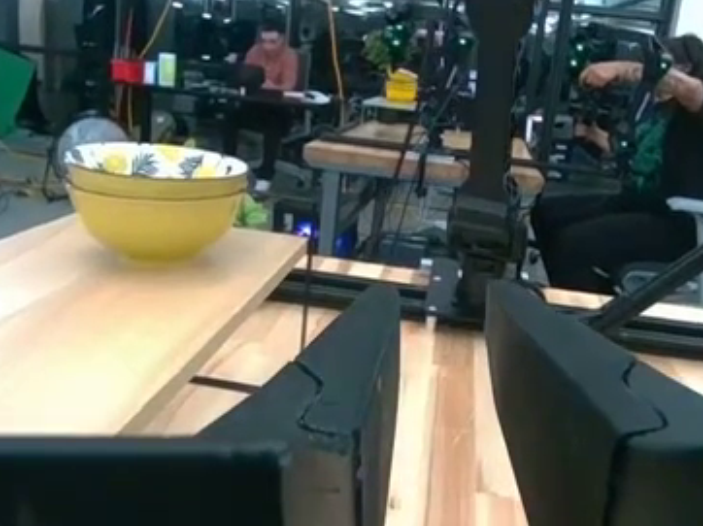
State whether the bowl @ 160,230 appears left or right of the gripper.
Left.
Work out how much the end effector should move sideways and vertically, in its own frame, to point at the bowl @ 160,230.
154 millimetres to the left and 93 millimetres down.
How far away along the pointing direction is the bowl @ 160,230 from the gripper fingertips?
Approx. 264 millimetres.
